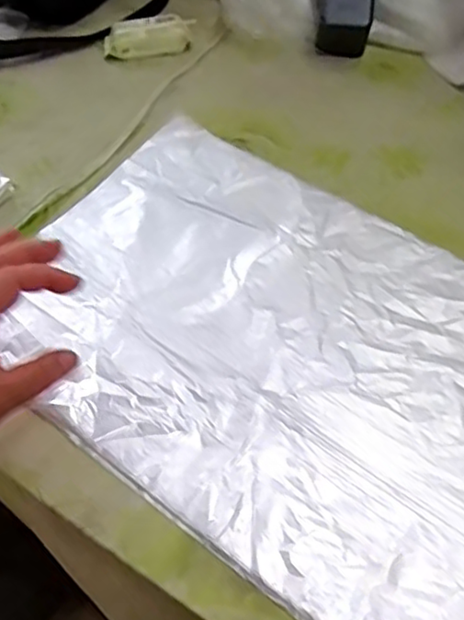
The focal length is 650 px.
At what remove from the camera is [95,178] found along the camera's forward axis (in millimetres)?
619

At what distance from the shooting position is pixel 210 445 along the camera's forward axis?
438mm

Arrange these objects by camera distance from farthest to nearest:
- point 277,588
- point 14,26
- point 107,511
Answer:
point 14,26 → point 107,511 → point 277,588

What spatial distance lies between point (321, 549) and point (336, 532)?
15 millimetres

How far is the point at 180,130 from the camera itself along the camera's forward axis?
2.092 feet

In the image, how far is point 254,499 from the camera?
0.413 metres

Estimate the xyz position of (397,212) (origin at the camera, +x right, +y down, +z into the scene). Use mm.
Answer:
(142, -82, 579)

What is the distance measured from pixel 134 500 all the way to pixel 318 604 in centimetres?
13.4

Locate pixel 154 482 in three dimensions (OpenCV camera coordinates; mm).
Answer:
(-52, 116, 423)

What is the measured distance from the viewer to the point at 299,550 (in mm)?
392

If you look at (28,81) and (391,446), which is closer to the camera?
(391,446)

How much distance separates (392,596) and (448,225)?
1.058 ft

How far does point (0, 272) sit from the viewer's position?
1.315 ft

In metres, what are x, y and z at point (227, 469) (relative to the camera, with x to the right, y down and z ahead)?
(-0.003, 0.108, 0.427)

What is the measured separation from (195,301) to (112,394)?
103mm

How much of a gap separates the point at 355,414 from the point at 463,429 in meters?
0.072

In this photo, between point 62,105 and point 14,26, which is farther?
point 14,26

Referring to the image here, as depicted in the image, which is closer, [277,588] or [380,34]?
[277,588]

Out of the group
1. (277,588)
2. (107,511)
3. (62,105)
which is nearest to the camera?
(277,588)

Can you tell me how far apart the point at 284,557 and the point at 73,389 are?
192 mm

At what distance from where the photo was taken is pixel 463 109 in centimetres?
66.5

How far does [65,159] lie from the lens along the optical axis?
2.100 ft

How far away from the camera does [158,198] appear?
1.933 feet
